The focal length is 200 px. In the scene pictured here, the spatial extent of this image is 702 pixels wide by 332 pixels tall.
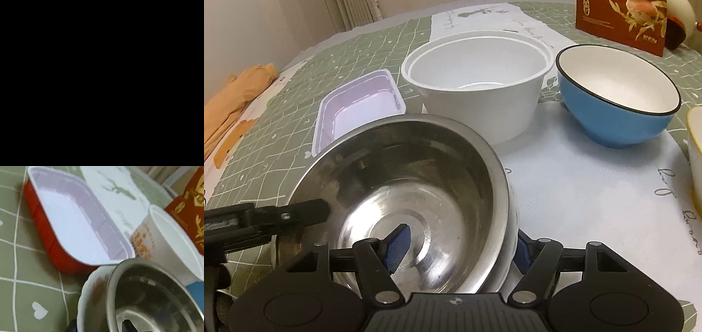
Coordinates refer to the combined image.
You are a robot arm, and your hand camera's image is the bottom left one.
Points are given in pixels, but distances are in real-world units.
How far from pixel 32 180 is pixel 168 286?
0.705 ft

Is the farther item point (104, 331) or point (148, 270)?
point (148, 270)

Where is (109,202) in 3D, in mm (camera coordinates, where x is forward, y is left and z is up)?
(461, -18, 110)

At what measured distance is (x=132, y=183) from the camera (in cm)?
74.0

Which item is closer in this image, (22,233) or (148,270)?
(148,270)

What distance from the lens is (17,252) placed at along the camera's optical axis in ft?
0.66

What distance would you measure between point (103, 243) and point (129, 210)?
0.22m

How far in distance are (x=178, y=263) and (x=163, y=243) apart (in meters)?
0.03

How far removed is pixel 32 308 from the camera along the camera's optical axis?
170 millimetres

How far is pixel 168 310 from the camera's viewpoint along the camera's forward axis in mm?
206

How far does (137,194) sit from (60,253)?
1.758ft

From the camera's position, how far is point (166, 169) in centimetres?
206.0

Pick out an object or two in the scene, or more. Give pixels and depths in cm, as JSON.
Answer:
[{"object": "red tray", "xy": [71, 218], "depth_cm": 30.3}, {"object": "steel bowl", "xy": [155, 306], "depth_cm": 20.7}, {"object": "white paper bowl", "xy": [176, 240], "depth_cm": 36.3}]

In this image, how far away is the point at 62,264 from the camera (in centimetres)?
21.1

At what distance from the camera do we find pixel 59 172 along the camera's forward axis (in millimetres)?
310

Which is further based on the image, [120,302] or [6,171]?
[6,171]

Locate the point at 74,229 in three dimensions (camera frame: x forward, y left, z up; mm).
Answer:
(290, 41, 29)

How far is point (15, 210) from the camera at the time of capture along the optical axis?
243 mm
